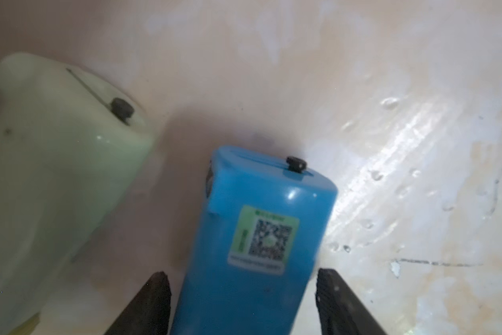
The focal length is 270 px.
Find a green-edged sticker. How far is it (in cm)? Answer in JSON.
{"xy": [265, 232], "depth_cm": 6.8}
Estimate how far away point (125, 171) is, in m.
0.069
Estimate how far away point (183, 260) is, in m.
0.103
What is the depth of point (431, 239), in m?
0.101
